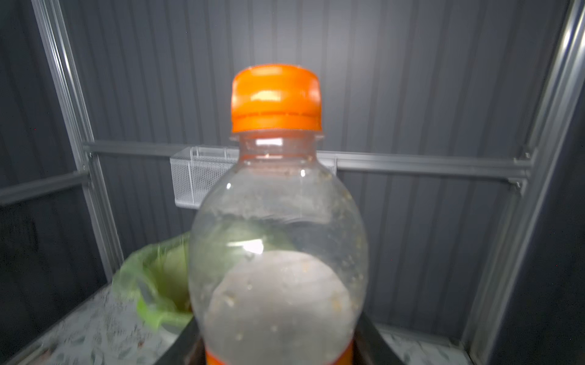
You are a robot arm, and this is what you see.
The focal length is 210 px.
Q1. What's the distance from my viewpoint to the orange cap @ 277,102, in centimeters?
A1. approx. 6.9 cm

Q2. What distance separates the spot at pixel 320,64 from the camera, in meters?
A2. approx. 0.462 m

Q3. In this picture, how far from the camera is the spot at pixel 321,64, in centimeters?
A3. approx. 46.2 cm

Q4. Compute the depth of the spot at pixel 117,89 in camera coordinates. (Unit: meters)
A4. approx. 0.618 m

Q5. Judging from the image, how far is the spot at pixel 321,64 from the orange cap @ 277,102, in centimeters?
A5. approx. 45.8 cm

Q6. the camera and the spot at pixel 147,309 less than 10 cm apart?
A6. no

